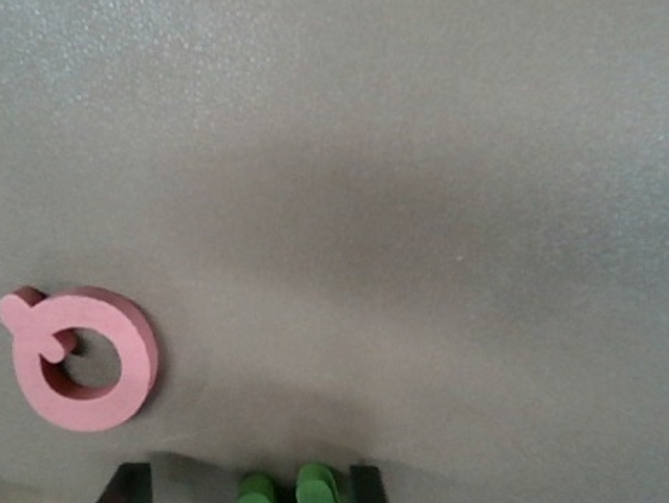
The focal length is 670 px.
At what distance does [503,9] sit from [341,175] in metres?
0.047

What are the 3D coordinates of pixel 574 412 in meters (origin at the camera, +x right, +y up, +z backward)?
(0.055, -0.037, -0.156)

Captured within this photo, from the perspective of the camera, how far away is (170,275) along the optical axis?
5.92 inches

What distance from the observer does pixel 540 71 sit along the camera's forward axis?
142 mm

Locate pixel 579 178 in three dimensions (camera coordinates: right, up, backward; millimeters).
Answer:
(52, 15, -146)

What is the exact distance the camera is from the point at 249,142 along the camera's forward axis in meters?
0.145

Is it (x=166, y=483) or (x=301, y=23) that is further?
(x=166, y=483)

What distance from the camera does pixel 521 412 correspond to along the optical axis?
0.156 metres

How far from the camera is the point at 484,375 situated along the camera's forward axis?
15.4cm

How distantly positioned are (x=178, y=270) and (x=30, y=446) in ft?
0.197

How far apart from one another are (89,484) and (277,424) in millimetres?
51

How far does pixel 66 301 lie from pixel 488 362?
0.095 m

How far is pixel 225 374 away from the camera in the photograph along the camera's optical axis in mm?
155

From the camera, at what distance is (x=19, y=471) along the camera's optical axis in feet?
0.527

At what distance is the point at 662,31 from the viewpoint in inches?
5.52

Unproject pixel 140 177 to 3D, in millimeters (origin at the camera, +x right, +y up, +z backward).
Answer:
(-43, 16, -146)

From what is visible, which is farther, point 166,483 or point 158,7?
point 166,483

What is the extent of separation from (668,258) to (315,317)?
0.254ft

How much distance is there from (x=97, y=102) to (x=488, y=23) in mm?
84

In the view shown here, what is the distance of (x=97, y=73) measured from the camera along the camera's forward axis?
142mm
